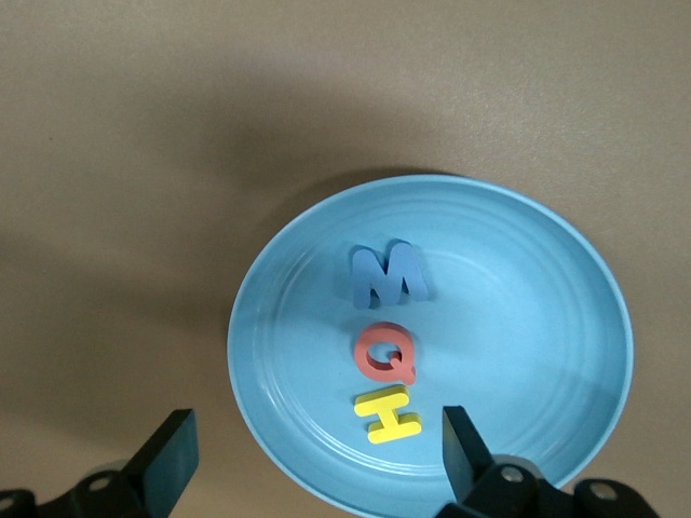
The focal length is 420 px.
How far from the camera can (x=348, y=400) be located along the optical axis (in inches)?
9.38

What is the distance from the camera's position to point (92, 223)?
0.229 m

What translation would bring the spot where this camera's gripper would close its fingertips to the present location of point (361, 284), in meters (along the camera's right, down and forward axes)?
(0.017, -0.048, 0.048)

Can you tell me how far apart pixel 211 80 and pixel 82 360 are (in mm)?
188

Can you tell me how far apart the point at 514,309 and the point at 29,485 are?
347mm

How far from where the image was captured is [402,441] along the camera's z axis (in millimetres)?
242

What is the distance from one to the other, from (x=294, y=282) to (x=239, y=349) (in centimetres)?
4.5

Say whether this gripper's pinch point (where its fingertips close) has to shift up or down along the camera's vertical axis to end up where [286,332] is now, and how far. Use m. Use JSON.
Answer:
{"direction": "up", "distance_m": 0.021}

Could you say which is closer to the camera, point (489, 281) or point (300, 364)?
point (489, 281)

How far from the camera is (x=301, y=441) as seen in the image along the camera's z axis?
0.793ft

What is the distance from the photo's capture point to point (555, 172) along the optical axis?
0.642 feet

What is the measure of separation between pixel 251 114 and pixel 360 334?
0.125 m

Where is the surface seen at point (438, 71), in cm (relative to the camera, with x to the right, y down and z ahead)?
(4.1, -8.6, 18.9)

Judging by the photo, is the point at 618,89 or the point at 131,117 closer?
the point at 618,89

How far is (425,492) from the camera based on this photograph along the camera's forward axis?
9.51 inches

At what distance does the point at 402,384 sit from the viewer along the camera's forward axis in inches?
9.20

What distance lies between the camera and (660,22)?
0.174m

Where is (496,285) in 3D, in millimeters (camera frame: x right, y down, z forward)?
(75, 13, 212)

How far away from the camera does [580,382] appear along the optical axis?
0.701 ft

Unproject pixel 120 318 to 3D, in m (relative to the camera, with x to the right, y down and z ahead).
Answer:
(-0.134, 0.034, 0.245)

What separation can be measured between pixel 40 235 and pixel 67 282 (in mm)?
30

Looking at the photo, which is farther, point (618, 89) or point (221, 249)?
point (221, 249)

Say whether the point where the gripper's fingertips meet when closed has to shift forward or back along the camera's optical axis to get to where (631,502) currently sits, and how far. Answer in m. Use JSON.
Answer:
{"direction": "back", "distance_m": 0.072}

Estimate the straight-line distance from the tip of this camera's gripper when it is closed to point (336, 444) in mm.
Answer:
95
